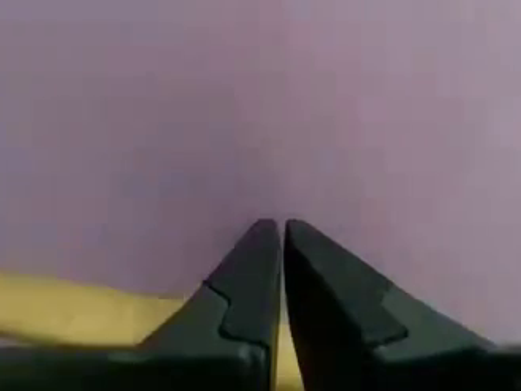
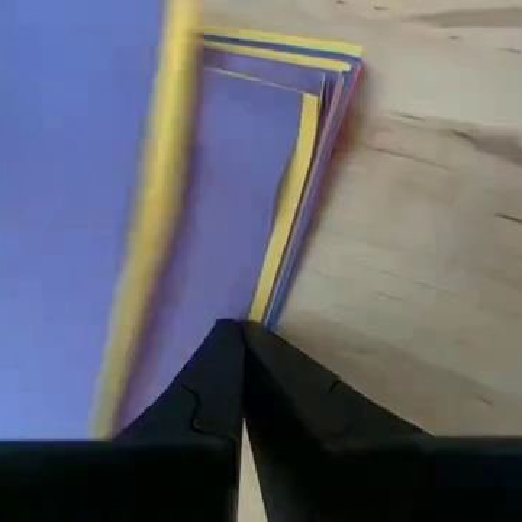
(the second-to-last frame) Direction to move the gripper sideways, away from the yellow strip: right.
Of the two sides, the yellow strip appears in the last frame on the left.
